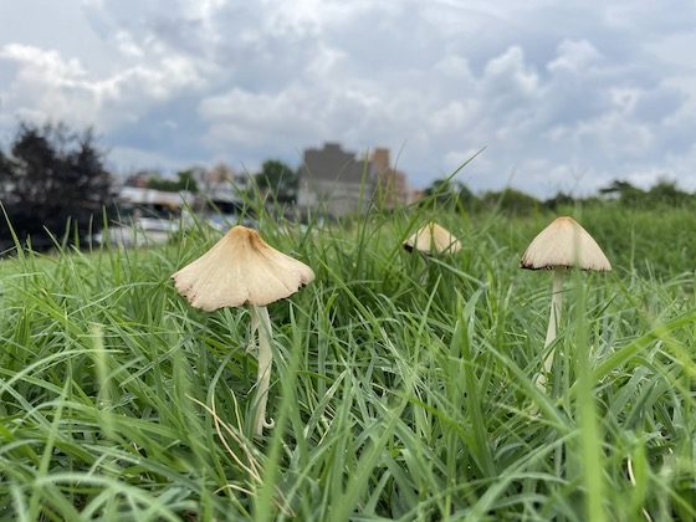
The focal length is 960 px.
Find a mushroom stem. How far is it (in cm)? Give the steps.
Pixel: (262, 367)
Edges: (260, 435), (264, 306)
Size in the image = √((264 - 260)² + (435 - 306)²) = 129 px
Physical size ≈ 5.2 cm
Depth = focal length · physical size / size in the image = 960 · 5.2 / 129 = 38.7 cm
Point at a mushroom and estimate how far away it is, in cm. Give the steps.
Pixel: (241, 286)
Edges: (231, 229), (271, 425)
Size in the image = √((271 - 231)² + (425 - 229)²) = 200 px
Physical size ≈ 8.0 cm
Depth = focal length · physical size / size in the image = 960 · 8.0 / 200 = 38.4 cm
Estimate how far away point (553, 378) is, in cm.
40.0
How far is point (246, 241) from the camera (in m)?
0.385
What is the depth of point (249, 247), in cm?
38.3
